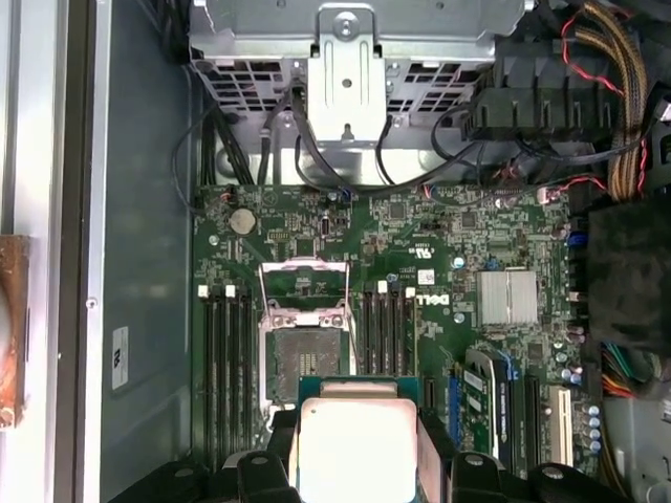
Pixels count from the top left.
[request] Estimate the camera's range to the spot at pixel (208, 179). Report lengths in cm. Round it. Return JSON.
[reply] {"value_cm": 34}
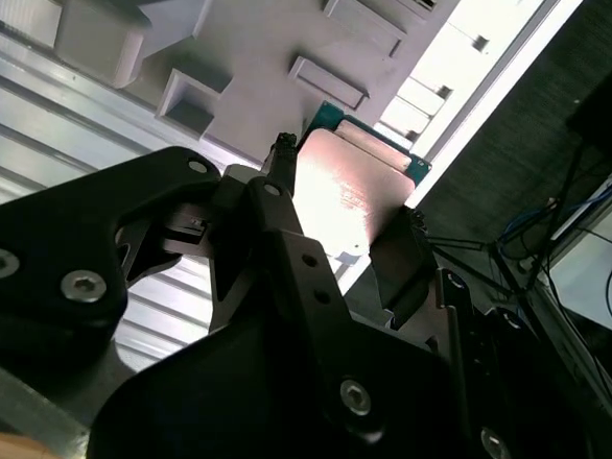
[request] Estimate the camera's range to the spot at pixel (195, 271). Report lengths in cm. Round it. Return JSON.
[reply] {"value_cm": 41}
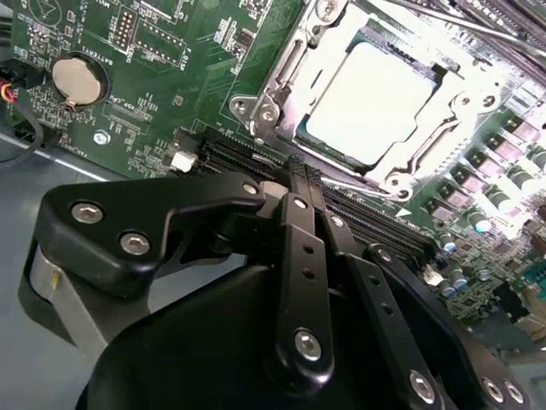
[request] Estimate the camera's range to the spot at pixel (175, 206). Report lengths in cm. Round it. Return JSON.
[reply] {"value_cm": 9}
